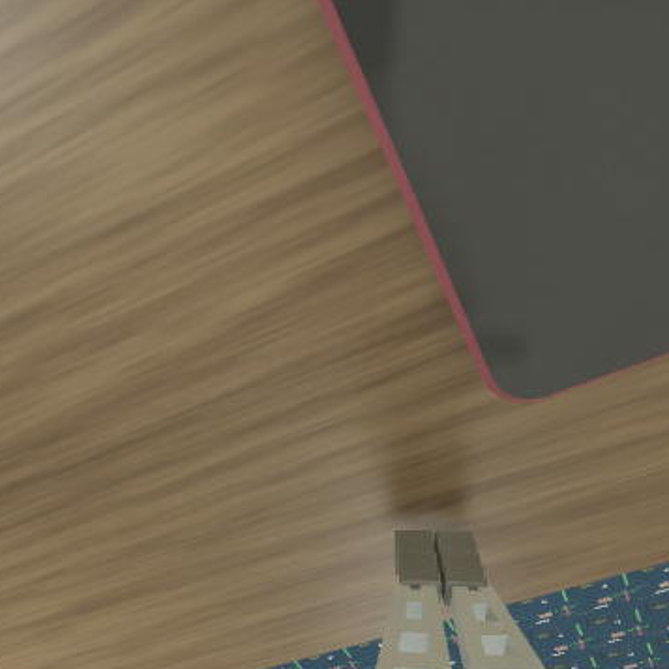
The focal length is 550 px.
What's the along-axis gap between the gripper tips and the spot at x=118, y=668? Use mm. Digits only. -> 13
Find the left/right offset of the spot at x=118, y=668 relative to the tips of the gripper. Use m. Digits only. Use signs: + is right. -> -0.10
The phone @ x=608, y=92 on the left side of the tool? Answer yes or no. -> No
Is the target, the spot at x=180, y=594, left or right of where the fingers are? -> left
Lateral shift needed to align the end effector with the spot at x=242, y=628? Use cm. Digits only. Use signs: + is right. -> -5
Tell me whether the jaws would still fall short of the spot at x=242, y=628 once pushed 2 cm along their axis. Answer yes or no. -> No
